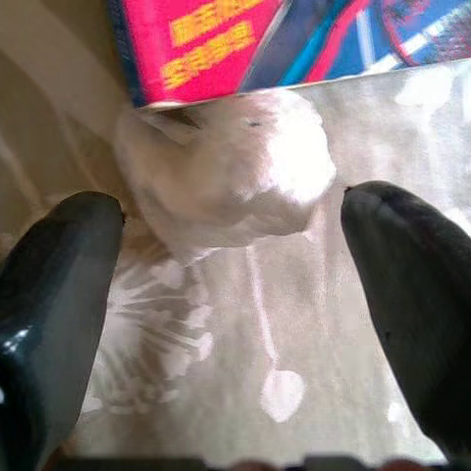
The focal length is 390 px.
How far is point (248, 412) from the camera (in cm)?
14.0
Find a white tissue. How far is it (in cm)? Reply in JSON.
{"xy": [235, 179], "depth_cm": 9.0}
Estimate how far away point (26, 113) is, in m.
0.12
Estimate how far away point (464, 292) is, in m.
0.06
